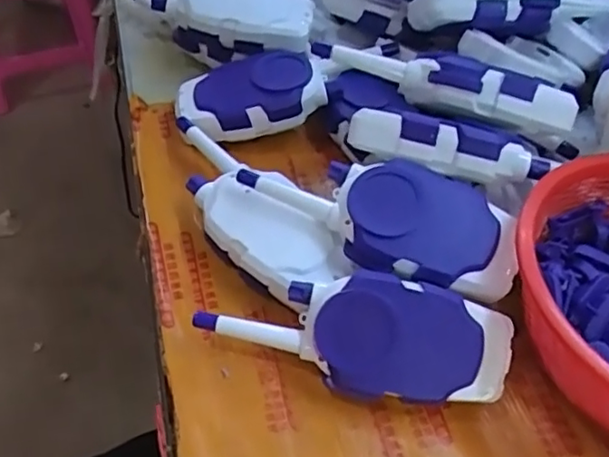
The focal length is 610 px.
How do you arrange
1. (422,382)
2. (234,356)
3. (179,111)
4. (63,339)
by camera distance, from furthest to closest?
(63,339) → (179,111) → (234,356) → (422,382)

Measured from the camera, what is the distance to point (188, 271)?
38.6cm

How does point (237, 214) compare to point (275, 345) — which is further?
point (237, 214)

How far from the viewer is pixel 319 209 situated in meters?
0.362

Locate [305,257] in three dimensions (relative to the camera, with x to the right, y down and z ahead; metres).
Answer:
(0.001, 0.017, 0.361)

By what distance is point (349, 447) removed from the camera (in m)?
0.323

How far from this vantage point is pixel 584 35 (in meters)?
0.466

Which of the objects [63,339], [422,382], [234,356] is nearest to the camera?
[422,382]

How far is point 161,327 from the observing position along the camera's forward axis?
35.7 cm

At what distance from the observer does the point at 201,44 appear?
0.490 m

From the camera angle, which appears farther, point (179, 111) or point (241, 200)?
point (179, 111)

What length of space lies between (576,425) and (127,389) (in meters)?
0.977

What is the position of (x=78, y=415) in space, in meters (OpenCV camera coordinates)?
(-0.428, 0.354, 1.152)

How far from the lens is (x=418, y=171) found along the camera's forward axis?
1.169 ft

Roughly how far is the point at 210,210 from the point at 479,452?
207 mm

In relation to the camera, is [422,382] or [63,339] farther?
[63,339]

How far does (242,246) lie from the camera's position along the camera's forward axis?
361mm

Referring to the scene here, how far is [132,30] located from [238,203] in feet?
0.844

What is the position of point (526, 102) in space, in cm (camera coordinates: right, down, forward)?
(13.5, -7.7, 36.9)

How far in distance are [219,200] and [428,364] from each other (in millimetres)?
159

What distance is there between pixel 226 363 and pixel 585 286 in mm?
210

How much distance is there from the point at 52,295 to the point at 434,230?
3.439ft

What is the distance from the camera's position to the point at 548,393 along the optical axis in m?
0.353
